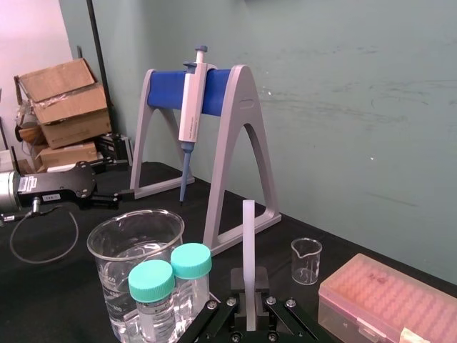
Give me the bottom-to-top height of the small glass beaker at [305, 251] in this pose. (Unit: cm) Around 4.9 cm.
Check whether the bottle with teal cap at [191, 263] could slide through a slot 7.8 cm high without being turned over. No.
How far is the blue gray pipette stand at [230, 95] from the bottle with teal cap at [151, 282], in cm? Around 26.6 cm.
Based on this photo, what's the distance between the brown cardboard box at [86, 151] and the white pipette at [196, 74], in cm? Around 147.1 cm.
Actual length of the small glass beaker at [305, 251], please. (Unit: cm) Around 6.0 cm.
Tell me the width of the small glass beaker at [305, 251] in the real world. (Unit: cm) Around 3.3 cm.
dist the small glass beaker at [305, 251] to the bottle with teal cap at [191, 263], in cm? Around 20.8 cm.
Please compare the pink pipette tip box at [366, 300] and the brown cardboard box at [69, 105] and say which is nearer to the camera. The pink pipette tip box.
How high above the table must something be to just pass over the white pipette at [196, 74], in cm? Around 27.2 cm.
